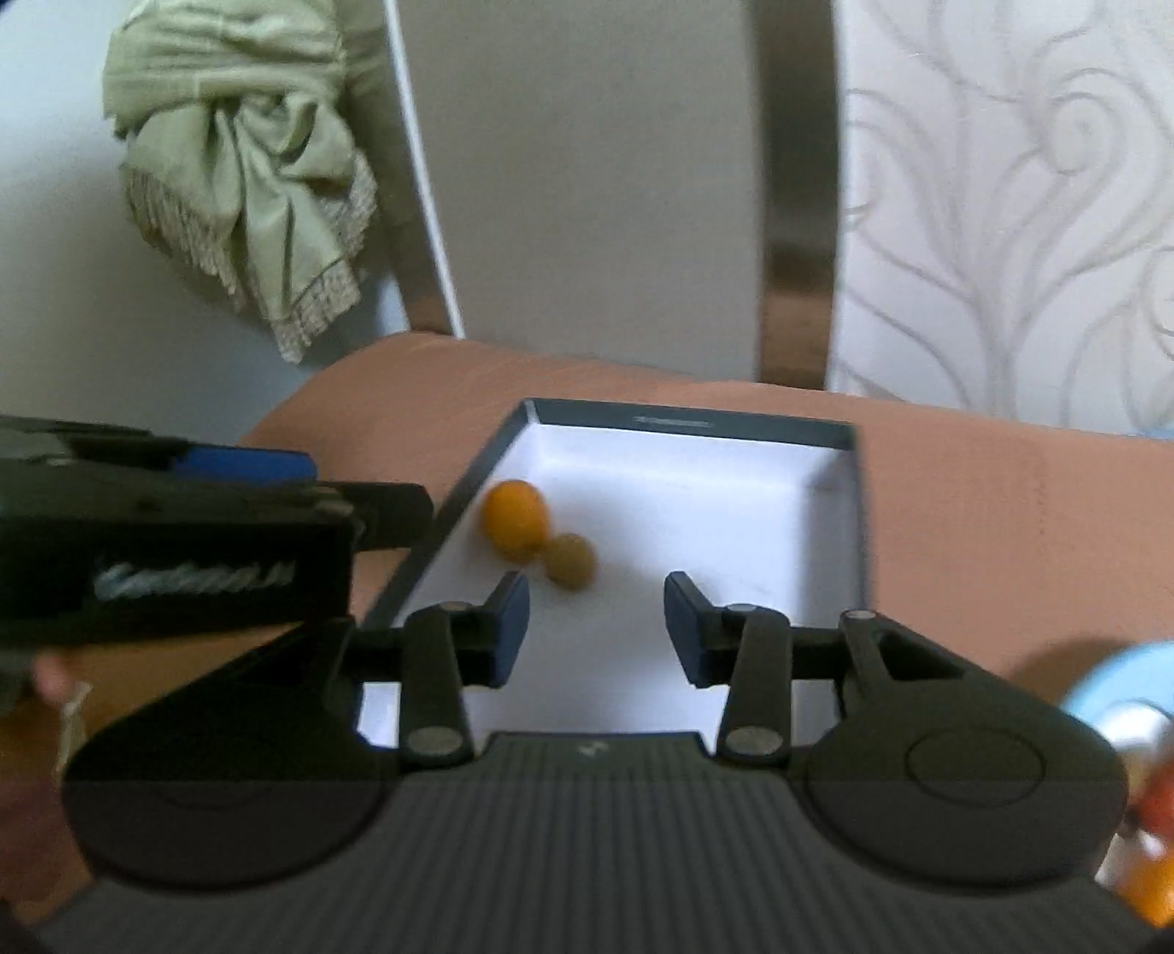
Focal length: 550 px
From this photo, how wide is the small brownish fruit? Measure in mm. 24 millimeters
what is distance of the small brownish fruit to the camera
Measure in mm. 226 millimeters
